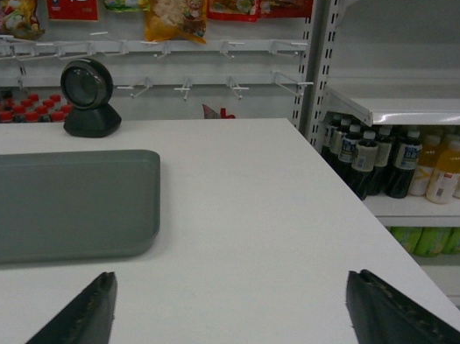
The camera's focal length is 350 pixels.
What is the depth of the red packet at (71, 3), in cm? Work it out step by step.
Physical span: about 14.4 cm
Edges: (46, 3), (97, 3)
Span in the image = 97 - 46 = 51 px
Distance = focal length * physical span / span in the image = 350 * 14.4 / 51 = 98.8 cm
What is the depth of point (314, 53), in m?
1.11
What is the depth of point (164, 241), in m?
0.38
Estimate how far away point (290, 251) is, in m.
0.36
